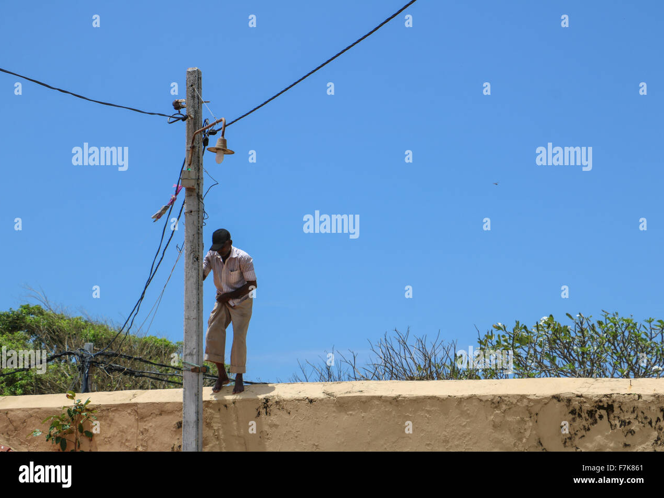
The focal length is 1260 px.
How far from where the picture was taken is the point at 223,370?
1441 cm

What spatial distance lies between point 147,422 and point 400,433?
3061mm

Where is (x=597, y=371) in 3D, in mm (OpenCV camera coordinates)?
(3607, 1669, 17096)

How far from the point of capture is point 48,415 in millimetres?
14662

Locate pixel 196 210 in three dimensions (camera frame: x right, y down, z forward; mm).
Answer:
(-1448, -415, 13437)

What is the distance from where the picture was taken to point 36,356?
90.9ft

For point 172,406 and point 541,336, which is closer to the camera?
point 172,406

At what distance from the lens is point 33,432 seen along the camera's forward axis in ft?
48.0

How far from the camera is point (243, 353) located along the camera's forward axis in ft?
46.4

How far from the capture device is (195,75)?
13.9 meters

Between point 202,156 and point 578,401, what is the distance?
4824 millimetres

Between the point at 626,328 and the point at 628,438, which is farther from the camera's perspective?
the point at 626,328

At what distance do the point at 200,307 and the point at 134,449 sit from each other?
2.21 m

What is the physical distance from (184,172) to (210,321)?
1.94m

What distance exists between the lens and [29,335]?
35088 mm

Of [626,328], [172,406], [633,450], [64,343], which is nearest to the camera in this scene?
[633,450]

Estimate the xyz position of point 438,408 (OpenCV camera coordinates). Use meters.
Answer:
(1.09, 1.63, 12.85)

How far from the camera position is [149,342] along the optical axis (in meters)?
33.4

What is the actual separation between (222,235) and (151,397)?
216 centimetres

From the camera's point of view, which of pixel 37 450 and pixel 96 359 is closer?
pixel 37 450

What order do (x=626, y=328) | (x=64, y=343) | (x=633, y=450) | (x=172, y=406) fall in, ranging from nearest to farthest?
(x=633, y=450) < (x=172, y=406) < (x=626, y=328) < (x=64, y=343)

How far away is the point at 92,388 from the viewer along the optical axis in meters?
19.6
